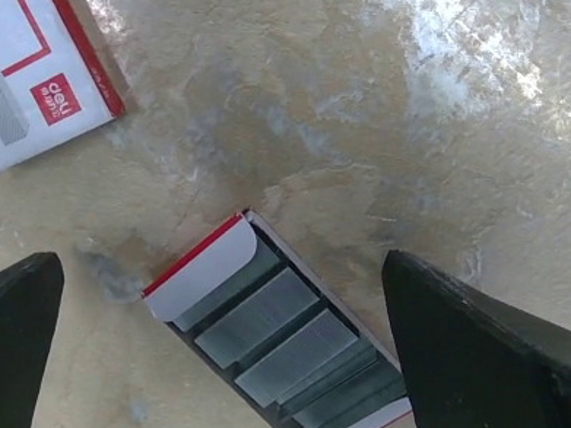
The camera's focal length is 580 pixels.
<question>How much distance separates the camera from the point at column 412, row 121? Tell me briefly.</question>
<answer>Estimated at 142 mm.</answer>
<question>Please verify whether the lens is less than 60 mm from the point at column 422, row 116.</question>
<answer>no</answer>
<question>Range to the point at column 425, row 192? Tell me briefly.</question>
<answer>About 148 mm from the camera.</answer>
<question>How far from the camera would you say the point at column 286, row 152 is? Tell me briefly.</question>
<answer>It's roughly 147 mm from the lens.</answer>
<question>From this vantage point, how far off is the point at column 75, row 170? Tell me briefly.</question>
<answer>The point at column 75, row 170 sits about 152 mm away.</answer>
